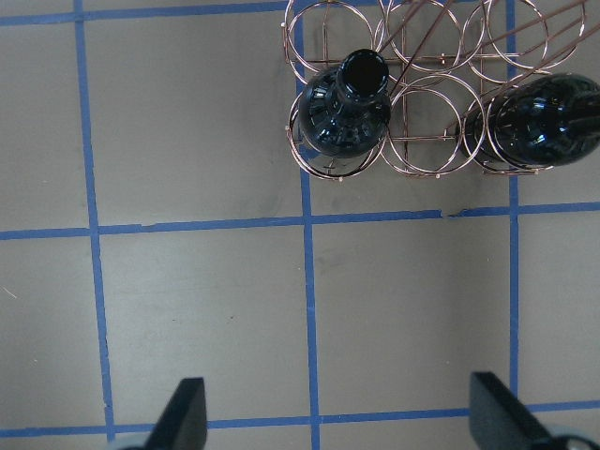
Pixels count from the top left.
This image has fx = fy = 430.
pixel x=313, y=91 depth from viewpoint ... 323 mm.
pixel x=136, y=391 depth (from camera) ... 513 mm.
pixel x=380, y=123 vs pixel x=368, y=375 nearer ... Pixel x=380, y=123.
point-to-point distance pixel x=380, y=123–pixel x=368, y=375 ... 320 mm.
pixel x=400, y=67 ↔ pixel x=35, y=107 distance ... 412 mm.
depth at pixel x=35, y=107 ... 483 mm.
